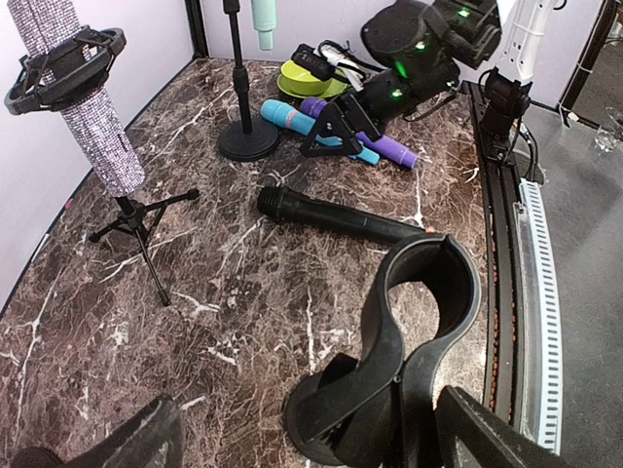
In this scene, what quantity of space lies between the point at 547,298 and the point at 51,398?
27.78 inches

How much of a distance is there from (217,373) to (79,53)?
13.46 inches

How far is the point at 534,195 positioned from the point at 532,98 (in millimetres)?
396

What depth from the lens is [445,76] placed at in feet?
1.027

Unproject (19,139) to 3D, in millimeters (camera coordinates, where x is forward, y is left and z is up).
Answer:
(391, 461, 155)

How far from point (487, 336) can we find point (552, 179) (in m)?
0.382

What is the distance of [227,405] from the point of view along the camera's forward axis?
335mm

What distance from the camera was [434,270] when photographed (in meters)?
0.141

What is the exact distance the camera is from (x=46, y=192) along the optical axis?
475mm

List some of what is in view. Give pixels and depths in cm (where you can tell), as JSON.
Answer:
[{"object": "green dish", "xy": [302, 80], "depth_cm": 59.8}, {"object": "empty black clip", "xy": [428, 292]}]

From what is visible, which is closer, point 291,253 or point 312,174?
point 291,253

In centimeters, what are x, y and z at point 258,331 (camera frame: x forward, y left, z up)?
(38.5, 5.4, -11.5)

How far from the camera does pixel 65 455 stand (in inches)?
10.98

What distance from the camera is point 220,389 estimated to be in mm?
344

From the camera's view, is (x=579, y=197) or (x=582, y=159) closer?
(x=579, y=197)

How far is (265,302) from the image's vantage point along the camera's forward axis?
1.333ft

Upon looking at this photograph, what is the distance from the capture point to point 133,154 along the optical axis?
0.245 meters

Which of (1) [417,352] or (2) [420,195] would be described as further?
(2) [420,195]
